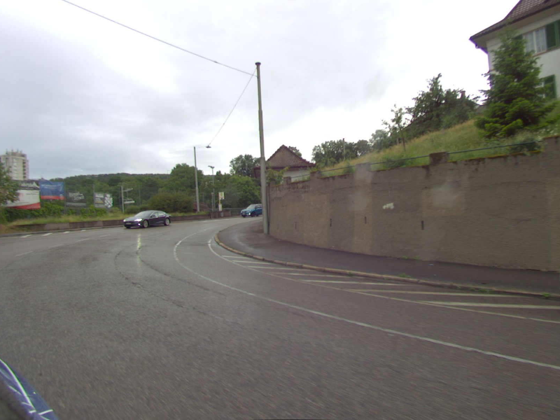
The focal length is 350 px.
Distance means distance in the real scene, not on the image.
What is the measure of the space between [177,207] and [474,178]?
3874 cm

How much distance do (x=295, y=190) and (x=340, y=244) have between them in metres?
4.37

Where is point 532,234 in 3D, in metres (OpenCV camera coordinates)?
(6.67, 0.64, 8.98)

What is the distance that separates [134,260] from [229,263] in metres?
3.89

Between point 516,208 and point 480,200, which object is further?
point 480,200

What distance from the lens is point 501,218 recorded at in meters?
9.50

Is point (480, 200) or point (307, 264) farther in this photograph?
point (307, 264)

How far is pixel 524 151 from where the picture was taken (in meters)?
9.47

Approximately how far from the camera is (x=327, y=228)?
14656 millimetres

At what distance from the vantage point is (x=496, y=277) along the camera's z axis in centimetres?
871

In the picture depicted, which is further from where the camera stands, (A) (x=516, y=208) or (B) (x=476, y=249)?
(B) (x=476, y=249)

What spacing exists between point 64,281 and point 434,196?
10.8 meters

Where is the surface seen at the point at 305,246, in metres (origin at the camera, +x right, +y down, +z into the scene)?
(1.19, 1.62, 16.02)

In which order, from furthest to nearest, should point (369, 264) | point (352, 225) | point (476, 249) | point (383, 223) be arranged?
point (352, 225) → point (383, 223) → point (369, 264) → point (476, 249)

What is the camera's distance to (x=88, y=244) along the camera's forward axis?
22.0 m

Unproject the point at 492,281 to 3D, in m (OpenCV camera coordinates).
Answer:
(5.15, 1.68, 8.26)

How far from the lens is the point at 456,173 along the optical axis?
34.1ft

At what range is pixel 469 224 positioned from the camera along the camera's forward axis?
10095 mm

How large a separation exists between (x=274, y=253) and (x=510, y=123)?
1074 cm

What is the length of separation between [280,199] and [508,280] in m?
12.4

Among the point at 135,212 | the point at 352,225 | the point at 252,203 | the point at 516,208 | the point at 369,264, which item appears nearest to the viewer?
the point at 516,208

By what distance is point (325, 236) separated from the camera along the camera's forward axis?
14681mm

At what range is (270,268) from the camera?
12.0m
